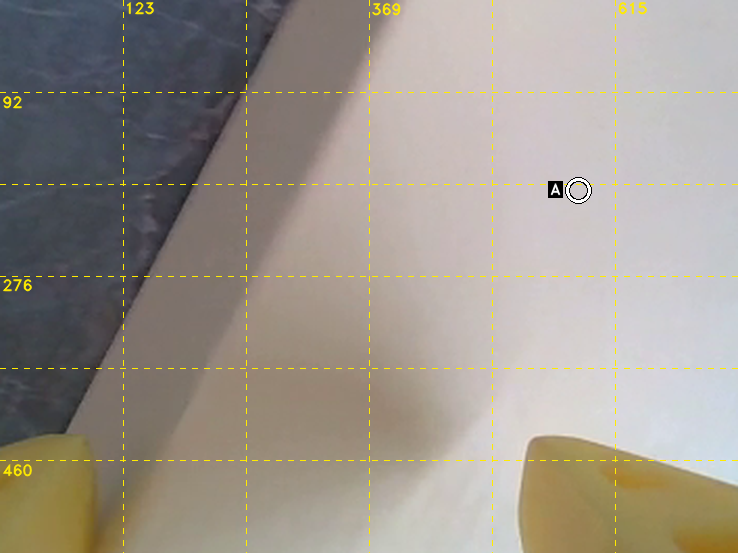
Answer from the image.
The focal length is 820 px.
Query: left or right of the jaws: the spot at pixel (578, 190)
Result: Right.
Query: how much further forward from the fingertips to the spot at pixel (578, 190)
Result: ~2.3cm.
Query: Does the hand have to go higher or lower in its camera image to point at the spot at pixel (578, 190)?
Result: Up.
